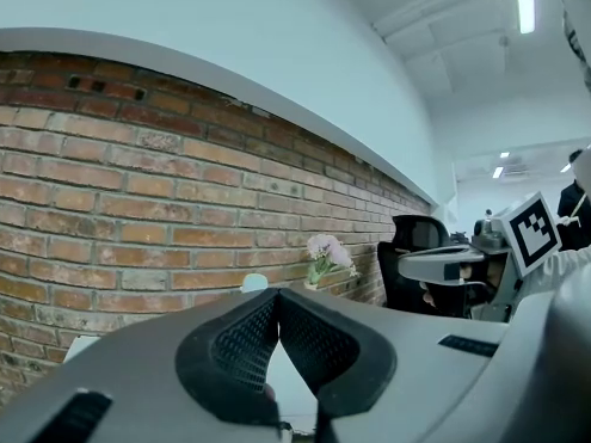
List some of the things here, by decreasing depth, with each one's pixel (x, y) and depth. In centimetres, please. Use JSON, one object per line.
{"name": "black office chair", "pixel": [414, 233], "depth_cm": 67.7}
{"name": "pink flower bouquet", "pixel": [327, 254], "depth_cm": 53.5}

